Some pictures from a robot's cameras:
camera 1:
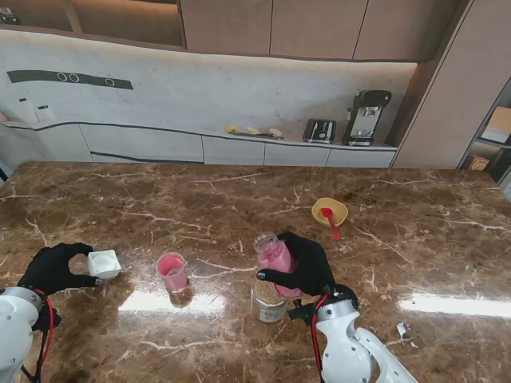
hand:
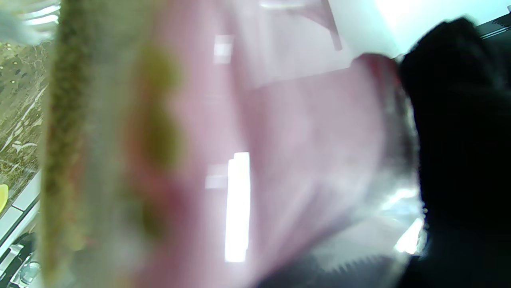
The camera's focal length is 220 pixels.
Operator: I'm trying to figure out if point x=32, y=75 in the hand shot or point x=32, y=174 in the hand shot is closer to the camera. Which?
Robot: Point x=32, y=75 in the hand shot
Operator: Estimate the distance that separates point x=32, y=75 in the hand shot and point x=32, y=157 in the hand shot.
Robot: Roughly 20.5 cm
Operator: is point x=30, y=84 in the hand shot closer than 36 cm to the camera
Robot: Yep
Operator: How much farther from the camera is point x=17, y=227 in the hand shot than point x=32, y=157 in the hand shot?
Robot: Roughly 10.7 cm
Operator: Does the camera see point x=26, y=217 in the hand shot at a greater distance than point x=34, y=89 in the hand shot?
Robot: Yep
